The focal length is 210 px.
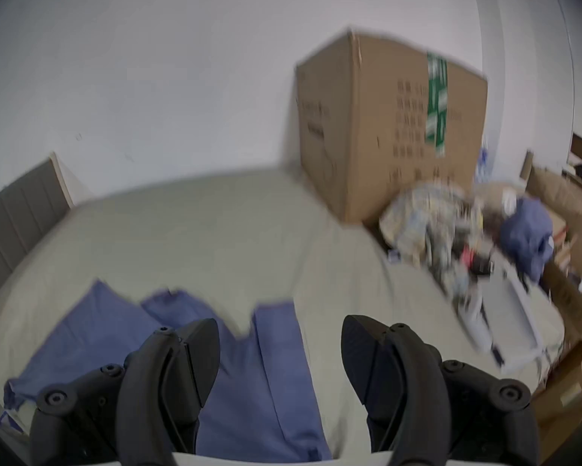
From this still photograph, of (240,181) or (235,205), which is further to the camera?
(240,181)

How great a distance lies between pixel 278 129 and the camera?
98.3cm

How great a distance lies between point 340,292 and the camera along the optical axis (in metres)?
0.413

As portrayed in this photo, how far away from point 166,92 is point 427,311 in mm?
1241

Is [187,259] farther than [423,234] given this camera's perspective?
Yes

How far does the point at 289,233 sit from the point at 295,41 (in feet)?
2.979

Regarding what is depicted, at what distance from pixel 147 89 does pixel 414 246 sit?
1.227 m

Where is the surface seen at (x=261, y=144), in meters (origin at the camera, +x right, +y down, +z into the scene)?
(-0.147, -0.443, 1.006)

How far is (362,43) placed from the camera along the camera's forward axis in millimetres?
332

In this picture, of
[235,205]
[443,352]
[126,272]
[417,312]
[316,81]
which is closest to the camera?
[443,352]

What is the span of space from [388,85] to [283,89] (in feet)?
2.105

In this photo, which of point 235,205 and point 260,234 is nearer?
point 260,234

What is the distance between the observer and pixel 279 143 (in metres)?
1.025

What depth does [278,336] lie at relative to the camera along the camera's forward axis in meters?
0.331

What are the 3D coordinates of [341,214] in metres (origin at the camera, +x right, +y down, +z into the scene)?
(0.142, -0.050, 0.590)

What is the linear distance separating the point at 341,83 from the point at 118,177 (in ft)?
3.809

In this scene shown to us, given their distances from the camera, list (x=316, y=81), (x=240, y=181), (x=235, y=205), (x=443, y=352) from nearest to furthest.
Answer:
(x=443, y=352) → (x=316, y=81) → (x=235, y=205) → (x=240, y=181)

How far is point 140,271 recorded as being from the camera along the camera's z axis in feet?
1.484

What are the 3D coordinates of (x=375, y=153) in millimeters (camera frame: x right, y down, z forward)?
(218, -201, 495)

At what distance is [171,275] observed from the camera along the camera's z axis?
1.472 feet

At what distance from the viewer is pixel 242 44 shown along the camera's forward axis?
0.697 metres

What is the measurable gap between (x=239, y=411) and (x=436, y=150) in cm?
76.9

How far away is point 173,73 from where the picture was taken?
0.697m
